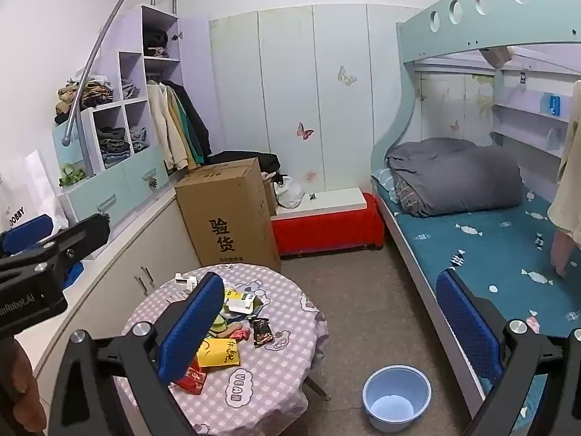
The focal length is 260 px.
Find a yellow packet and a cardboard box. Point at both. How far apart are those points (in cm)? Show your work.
Yellow packet: pixel (216, 352), depth ≈ 44.0 cm
Cardboard box: pixel (273, 198), depth ≈ 178.6 cm
Offset in the image plane ≈ 35.6 cm
Depth offset = 178.6 - 44.0 = 134.6 cm
Total distance = sqrt(offset in the image plane^2 + depth offset^2) = sqrt(35.6^2 + 134.6^2) = 139.2 cm
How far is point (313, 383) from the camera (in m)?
0.826
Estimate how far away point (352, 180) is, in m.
2.090
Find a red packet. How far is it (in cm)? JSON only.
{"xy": [192, 383], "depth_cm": 38.1}
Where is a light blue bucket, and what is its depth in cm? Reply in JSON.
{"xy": [396, 394], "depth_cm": 87.9}
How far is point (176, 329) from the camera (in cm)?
6.5
